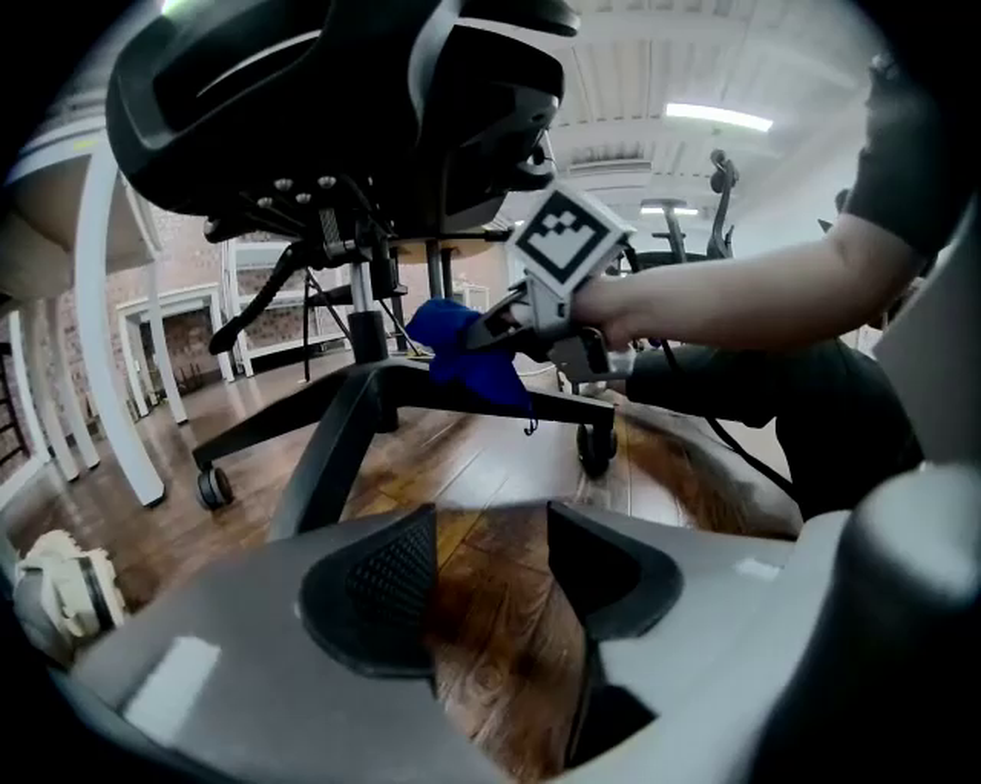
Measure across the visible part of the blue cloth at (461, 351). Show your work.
Physical size ≈ 15.0 cm
Opposite edges: (422, 305), (507, 405)
Apparent size = √((507 − 422)² + (405 − 305)²) = 131 px
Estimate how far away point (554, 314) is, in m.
0.167
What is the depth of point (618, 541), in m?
0.054
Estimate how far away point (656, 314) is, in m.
0.153
